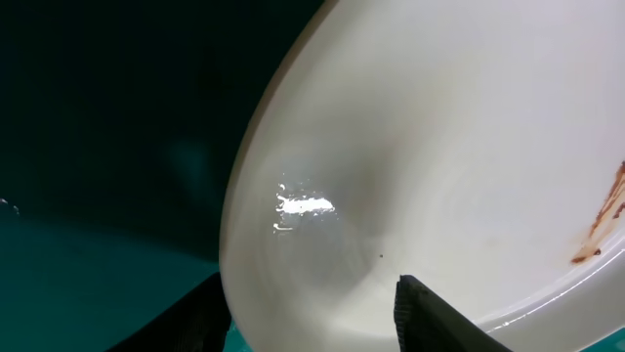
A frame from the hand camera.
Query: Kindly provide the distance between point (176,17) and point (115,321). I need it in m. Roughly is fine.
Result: 0.10 meters
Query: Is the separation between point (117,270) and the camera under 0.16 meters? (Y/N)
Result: Y
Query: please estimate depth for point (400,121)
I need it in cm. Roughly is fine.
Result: 9 centimeters
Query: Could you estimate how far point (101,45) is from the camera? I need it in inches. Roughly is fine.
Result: 3 inches
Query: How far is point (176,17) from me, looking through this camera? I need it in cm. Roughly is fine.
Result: 7 centimeters
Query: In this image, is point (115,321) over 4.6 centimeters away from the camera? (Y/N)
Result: Y
